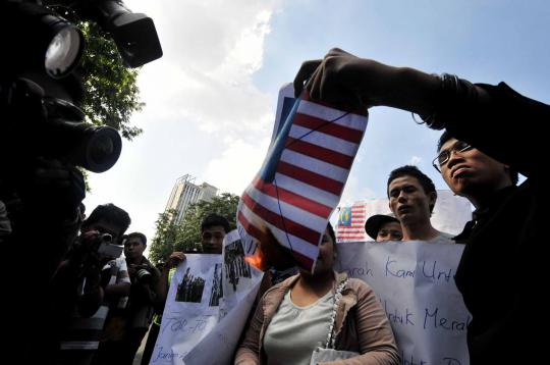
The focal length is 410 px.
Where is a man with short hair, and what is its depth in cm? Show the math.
Pixel: (414, 204)
Opposite edges: (399, 167), (429, 242)
Span in pixels = √((429 − 399)² + (242 − 167)²) = 81 px
Real span ≈ 37.0 cm
Distance from the camera = focal length × real span / span in pixels = 410 × 37.0 / 81 = 187.3 cm
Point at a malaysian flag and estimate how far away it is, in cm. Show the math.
Pixel: (300, 176)
Opposite edges: (260, 258), (327, 107)
Span in pixels = √((327 − 260)² + (258 − 107)²) = 165 px
Real span ≈ 42.9 cm
Distance from the camera = focal length × real span / span in pixels = 410 × 42.9 / 165 = 106.6 cm
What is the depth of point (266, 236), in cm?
109.1
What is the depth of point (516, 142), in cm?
80.2
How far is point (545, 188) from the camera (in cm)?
81.5
